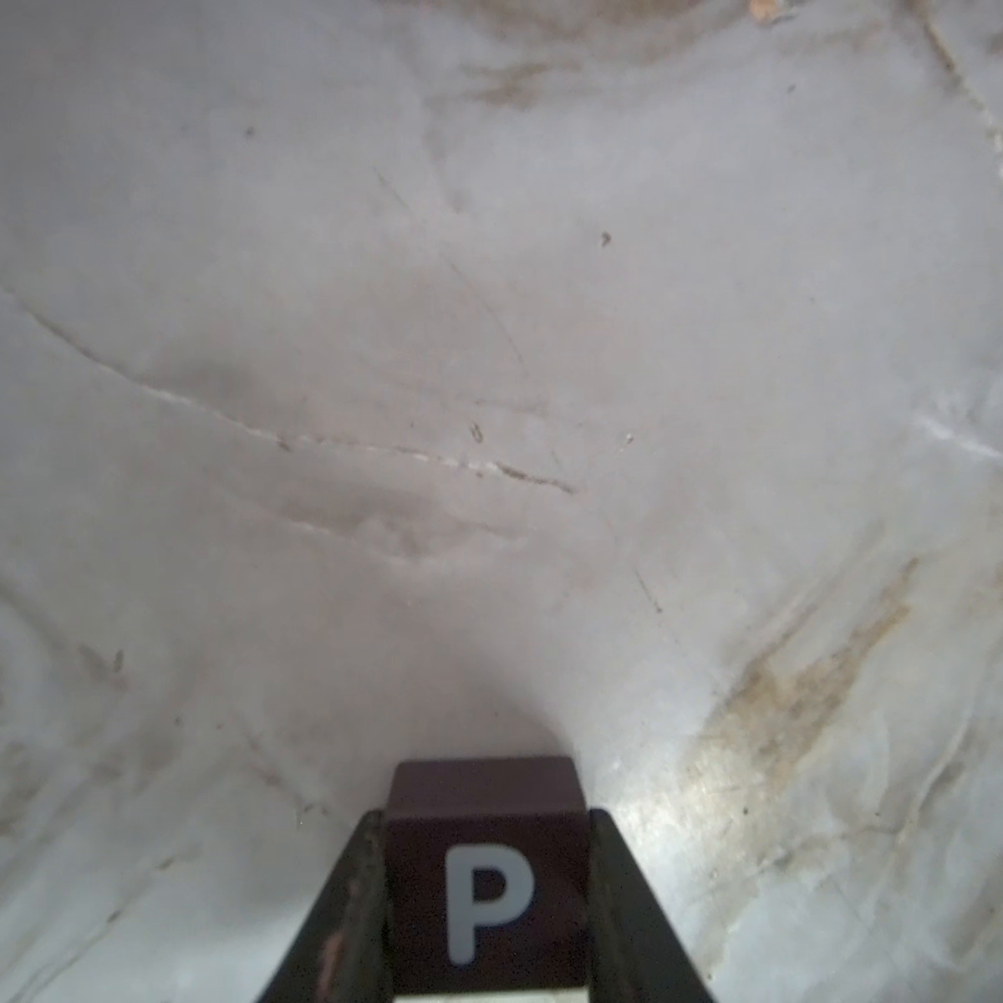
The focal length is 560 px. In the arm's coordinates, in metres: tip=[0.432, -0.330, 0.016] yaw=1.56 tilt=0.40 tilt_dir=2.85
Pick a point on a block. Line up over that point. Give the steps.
Block: at (484, 820)
Spot straight below the gripper: (495, 836)
Error right in the picture ≈ -0.003 m
Error up in the picture ≈ 0.011 m
Picture right, in the arm's axes = (cos(yaw), sin(yaw)) = (cos(1.56), sin(1.56)) = (0.011, 1.000)
Picture up, in the arm's axes = (-sin(yaw), cos(yaw)) = (-1.000, 0.011)
Move = error right × picture right + error up × picture up = -0.003 × (0.011, 1.000) + 0.011 × (-1.000, 0.011) = (-0.011, -0.003) m
Goal = tip + move = (0.432, -0.330) + (-0.011, -0.003) = (0.421, -0.333) m
Distance to move = √((-0.011)² + (-0.003)²) = 0.011 m
Lined up already (within 0.02 m)? 0.011 < 0.02, so yes
